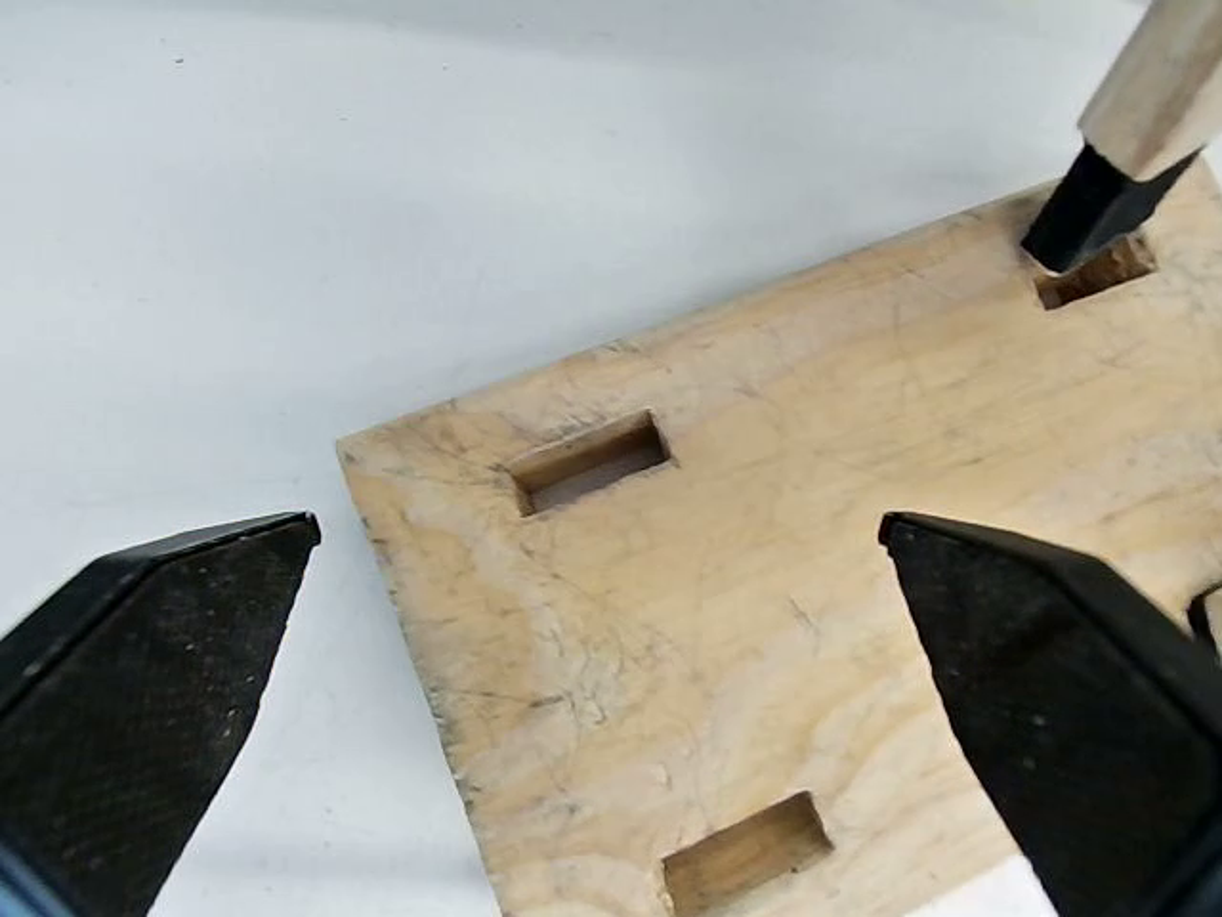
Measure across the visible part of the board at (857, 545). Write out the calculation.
Real span ≈ 13.3 cm
Opposite edges: (764, 291), (977, 872)
Span in the image = √((977 - 764)² + (872 - 291)²) = 619 px
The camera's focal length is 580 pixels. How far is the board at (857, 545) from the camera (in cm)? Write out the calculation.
Depth = focal length · real span / span in the image = 580 · 13.3 / 619 = 12.5 cm
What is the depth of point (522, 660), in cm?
12.0
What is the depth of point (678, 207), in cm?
17.0
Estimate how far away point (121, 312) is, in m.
0.15
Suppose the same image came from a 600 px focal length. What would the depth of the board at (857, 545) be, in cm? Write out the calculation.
Depth = focal length · real span / span in the image = 600 · 13.3 / 619 = 12.9 cm
